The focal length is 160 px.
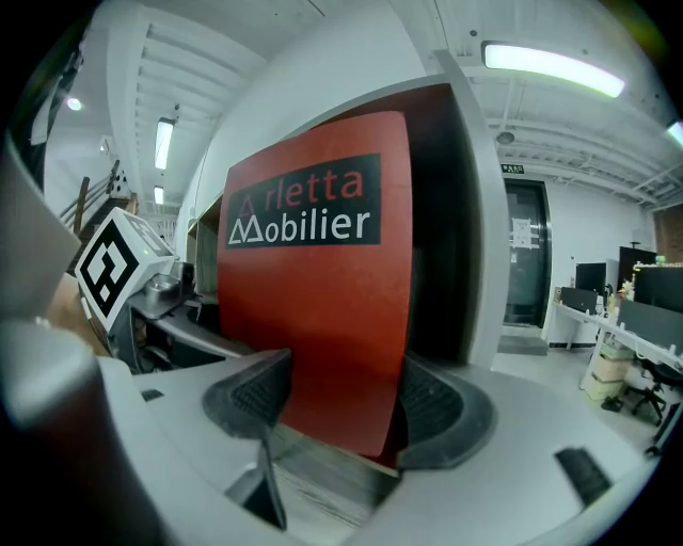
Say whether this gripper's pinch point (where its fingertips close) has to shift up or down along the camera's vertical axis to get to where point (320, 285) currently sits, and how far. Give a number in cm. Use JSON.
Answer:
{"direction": "up", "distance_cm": 4.6}

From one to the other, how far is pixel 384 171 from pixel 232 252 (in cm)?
12.2

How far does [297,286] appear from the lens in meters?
0.10

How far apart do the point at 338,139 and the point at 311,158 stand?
2.1 cm

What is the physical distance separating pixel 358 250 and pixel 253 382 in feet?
0.25

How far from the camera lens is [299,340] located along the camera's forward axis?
9.6 centimetres

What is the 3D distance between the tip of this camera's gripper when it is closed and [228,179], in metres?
0.17

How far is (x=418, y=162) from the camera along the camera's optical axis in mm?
128

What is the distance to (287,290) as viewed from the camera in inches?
3.82

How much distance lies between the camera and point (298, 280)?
0.10m

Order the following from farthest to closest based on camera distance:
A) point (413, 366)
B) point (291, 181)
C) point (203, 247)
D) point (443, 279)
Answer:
point (203, 247) > point (443, 279) > point (291, 181) > point (413, 366)

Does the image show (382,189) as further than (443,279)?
No

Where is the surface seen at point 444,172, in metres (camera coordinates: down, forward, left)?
(-0.099, 0.128, -0.097)

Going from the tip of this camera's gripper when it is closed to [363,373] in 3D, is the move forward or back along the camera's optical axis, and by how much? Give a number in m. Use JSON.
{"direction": "back", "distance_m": 0.024}

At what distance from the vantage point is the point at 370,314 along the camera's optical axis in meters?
0.08

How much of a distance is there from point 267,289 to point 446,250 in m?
0.16

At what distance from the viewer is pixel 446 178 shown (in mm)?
133

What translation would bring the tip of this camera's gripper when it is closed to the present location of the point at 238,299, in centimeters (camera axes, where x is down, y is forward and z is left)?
(-3.3, 0.4, 7.5)

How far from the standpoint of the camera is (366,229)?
80 mm

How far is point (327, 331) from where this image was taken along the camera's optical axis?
8.9cm

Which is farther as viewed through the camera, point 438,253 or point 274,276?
point 438,253

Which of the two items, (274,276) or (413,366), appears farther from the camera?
(274,276)

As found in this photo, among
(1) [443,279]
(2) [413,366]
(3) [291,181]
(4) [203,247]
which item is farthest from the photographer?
(4) [203,247]

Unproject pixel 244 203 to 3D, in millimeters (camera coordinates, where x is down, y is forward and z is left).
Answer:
(-55, 108, 77)

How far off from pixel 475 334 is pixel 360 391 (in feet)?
0.23

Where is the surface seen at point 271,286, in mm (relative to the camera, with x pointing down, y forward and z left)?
(8, 101, 48)
